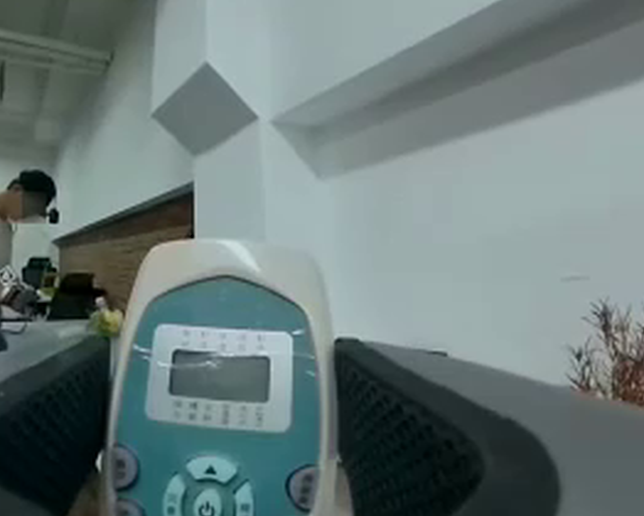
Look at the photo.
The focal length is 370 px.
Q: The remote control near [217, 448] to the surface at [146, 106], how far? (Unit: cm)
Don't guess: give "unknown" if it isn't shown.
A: 210.5 centimetres
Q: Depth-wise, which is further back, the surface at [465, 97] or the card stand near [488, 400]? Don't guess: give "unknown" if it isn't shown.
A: unknown
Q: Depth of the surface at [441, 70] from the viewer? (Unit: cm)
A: 74.7 centimetres
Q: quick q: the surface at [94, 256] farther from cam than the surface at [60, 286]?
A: yes
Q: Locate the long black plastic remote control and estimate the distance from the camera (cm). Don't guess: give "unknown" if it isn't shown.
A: unknown
